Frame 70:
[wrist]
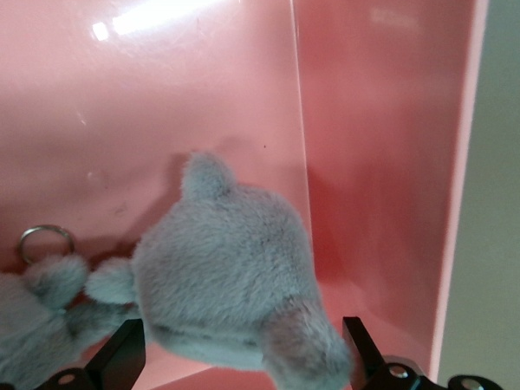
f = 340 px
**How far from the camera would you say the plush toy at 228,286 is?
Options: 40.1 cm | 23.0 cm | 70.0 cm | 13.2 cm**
13.2 cm

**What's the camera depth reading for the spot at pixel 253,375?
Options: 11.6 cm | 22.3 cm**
22.3 cm

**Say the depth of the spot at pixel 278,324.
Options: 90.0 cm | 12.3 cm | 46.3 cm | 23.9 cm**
12.3 cm

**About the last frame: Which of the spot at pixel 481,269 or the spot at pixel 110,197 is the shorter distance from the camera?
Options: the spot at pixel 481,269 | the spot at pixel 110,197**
the spot at pixel 110,197

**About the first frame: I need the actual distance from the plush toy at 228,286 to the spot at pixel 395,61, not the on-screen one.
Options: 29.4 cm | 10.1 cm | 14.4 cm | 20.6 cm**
10.1 cm

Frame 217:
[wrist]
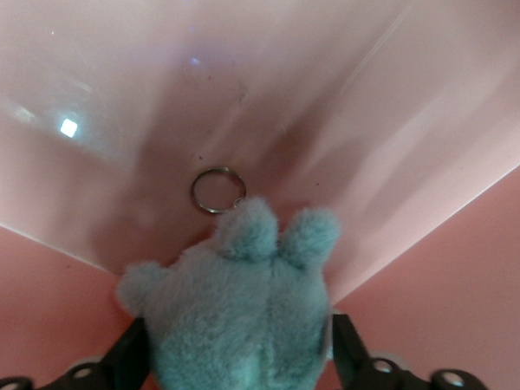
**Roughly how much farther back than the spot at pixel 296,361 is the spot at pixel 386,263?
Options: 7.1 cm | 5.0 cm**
7.1 cm

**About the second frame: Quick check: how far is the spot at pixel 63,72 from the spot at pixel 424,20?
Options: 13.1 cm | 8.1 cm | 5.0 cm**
13.1 cm

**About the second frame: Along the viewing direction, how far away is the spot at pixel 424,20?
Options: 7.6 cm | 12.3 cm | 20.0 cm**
12.3 cm

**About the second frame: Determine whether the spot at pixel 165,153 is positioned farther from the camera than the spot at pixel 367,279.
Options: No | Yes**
No

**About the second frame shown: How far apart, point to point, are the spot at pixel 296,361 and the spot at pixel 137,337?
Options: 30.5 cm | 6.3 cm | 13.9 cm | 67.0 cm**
6.3 cm

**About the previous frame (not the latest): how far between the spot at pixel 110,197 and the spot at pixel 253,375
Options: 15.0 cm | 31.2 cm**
15.0 cm

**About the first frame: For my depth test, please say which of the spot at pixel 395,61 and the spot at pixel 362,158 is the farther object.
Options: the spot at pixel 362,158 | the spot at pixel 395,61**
the spot at pixel 362,158

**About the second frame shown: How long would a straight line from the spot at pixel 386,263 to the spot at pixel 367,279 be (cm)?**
1.6 cm

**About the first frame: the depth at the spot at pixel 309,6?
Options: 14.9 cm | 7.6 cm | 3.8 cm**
14.9 cm

